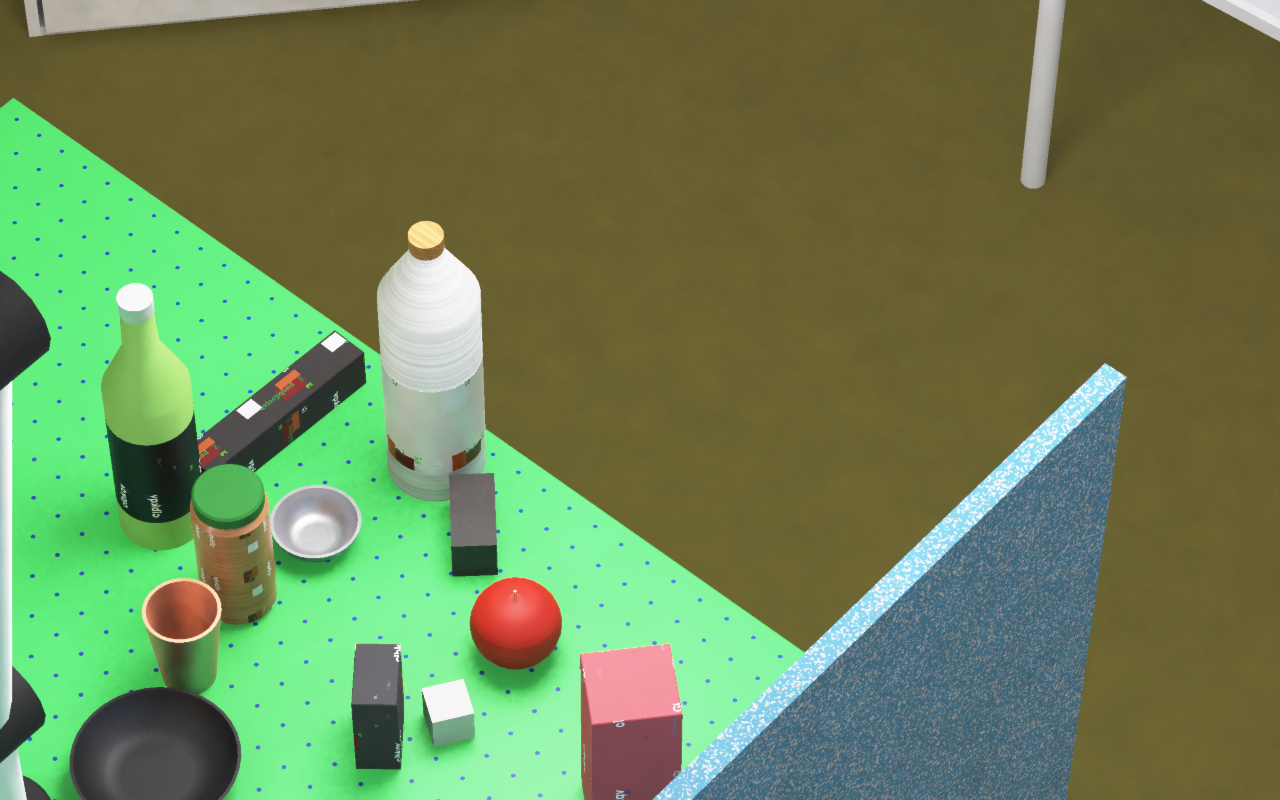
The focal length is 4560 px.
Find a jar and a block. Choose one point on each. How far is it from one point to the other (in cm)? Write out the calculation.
Jar: at (234, 541), depth ≈ 383.2 cm
Block: at (473, 524), depth ≈ 394.6 cm
Difference in the image plane ≈ 19.7 cm
Depth difference = 394.6 - 383.2 = 11.4 cm
Total distance = √(difference in the image plane² + depth difference²) = √(19.7² + 11.4²) = 22.8 cm
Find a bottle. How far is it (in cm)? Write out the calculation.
Position in the image: (150, 429)
Opposite edges: (105, 422), (193, 411)
Span in the image = √((193 - 105)² + (422 - 411)²) = 89 px
Real span ≈ 7.5 cm
Distance from the camera = focal length · real span / span in the image = 4560 · 7.5 / 89 = 384.3 cm
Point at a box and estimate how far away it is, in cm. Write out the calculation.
Position in the image: (629, 723)
Opposite edges: (581, 722), (682, 721)
Span in the image = √((682 - 581)² + (722 - 721)²) = 101 px
Real span ≈ 8.2 cm
Distance from the camera = focal length · real span / span in the image = 4560 · 8.2 / 101 = 370.2 cm
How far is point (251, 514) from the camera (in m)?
3.820
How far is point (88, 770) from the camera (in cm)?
382.1
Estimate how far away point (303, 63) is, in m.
5.301
